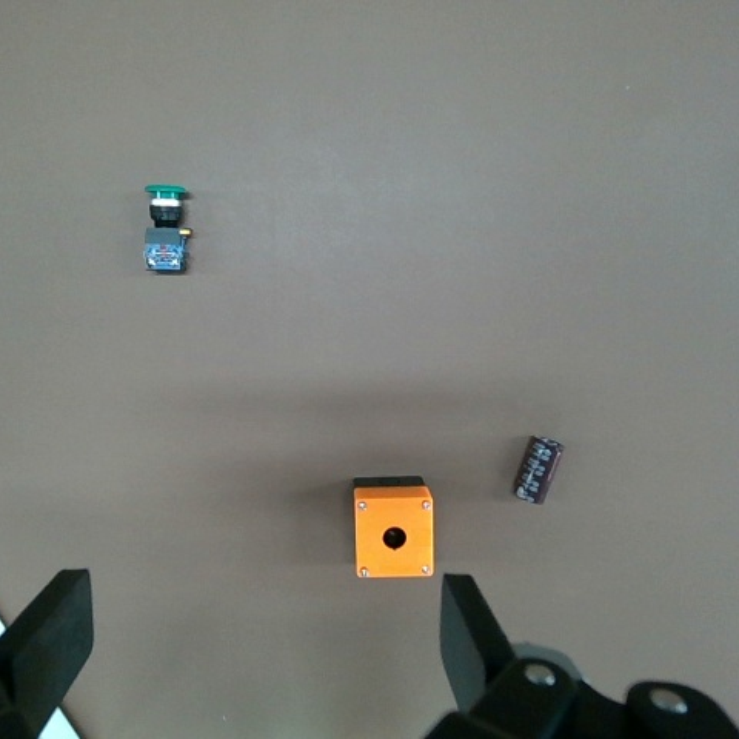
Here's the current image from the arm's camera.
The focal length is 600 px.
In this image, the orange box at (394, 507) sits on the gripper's right.
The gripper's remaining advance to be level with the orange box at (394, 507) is 37.7 cm.
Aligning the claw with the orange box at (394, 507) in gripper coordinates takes 9.1 cm to the right and 11.0 cm down.
